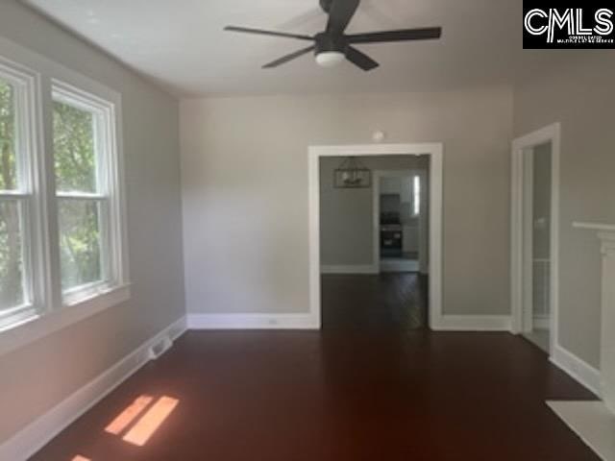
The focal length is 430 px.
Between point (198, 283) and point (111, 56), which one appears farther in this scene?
point (198, 283)

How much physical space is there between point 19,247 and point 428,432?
2685 millimetres

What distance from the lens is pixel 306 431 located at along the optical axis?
2697mm

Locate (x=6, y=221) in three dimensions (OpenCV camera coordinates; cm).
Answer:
(-168, -5, 242)

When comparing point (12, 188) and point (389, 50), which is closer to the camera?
point (12, 188)

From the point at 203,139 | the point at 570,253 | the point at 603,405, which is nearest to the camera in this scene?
the point at 603,405

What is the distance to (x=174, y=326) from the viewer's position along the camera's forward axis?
468cm

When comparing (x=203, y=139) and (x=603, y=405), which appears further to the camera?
(x=203, y=139)

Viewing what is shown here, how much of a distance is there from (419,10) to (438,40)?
0.57 metres

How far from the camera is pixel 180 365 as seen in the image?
12.7ft

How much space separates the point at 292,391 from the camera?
3.29 meters

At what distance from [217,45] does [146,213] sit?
66.8 inches

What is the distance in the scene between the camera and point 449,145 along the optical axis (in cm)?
473

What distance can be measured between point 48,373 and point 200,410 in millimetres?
984

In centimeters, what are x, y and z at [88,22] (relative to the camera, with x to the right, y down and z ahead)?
(-140, -133, 278)

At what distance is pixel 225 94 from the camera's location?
4.71 meters

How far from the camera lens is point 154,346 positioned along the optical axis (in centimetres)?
414

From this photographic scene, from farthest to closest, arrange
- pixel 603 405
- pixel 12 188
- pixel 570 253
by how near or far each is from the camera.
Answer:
pixel 570 253 > pixel 603 405 > pixel 12 188

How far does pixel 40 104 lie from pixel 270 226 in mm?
2703

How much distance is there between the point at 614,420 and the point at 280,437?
2142mm

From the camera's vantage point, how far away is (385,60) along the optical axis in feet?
12.0

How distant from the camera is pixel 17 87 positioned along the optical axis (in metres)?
2.53

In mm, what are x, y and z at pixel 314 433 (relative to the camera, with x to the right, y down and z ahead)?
(44, 1251, 2672)
